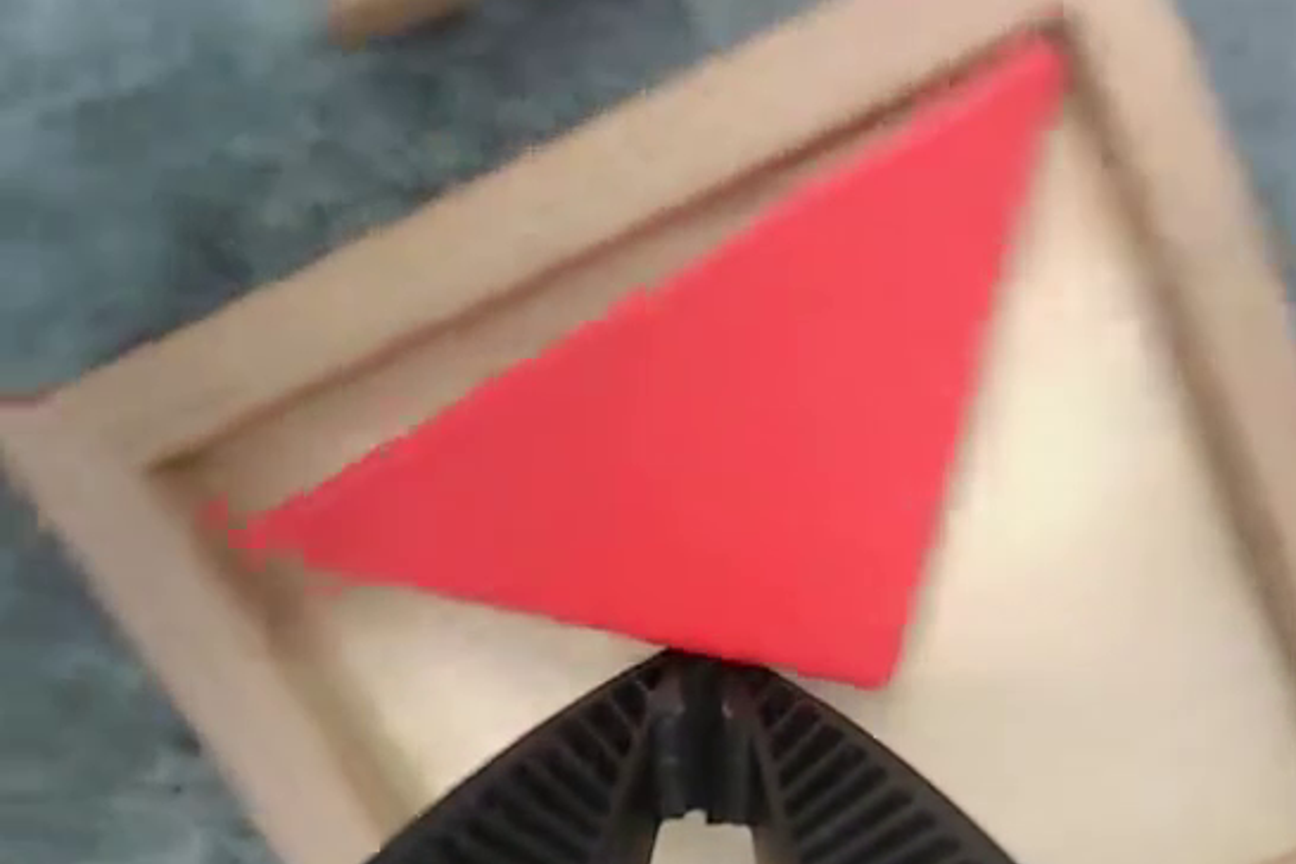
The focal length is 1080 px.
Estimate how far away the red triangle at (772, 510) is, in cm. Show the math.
Real size ≈ 5.1 cm
Opposite edges: (641, 293), (877, 683)
Apparent size = √((877 − 641)² + (683 − 293)²) = 456 px
Distance from the camera = focal length × real size ÷ apparent size = 1080 × 5.1 ÷ 456 = 12.1 cm
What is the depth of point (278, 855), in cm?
12.6
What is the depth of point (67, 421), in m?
0.11
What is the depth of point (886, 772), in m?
0.10
